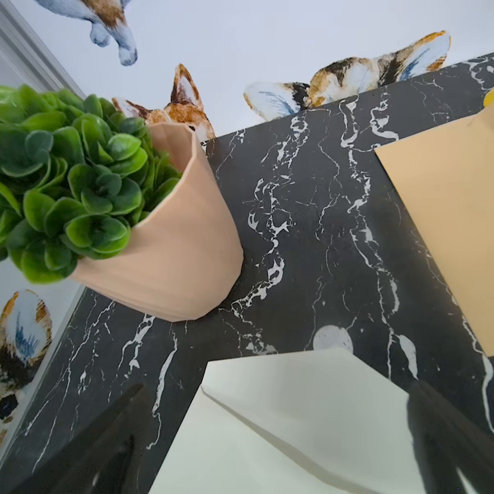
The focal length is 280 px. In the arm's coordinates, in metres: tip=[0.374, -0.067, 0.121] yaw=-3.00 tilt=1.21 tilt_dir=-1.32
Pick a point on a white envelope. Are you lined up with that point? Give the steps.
White envelope: at (299, 432)
Spot straight below the gripper: (328, 441)
Error right in the picture ≈ -0.017 m
Error up in the picture ≈ 0.006 m
Picture right, in the arm's axes = (cos(yaw), sin(yaw)) = (cos(-3.00), sin(-3.00)) = (-0.990, -0.141)
Picture up, in the arm's axes = (-sin(yaw), cos(yaw)) = (0.141, -0.990)
Move = error right * picture right + error up * picture up = -0.017 * (-0.990, -0.141) + 0.006 * (0.141, -0.990) = (0.018, -0.004) m
New position = tip + move = (0.374, -0.067) + (0.018, -0.004) = (0.392, -0.071) m
Distance to move = sqrt(0.018^2 + (-0.004)^2) = 0.018 m
Lined up (within 0.02 m)? 0.018 < 0.02, so yes
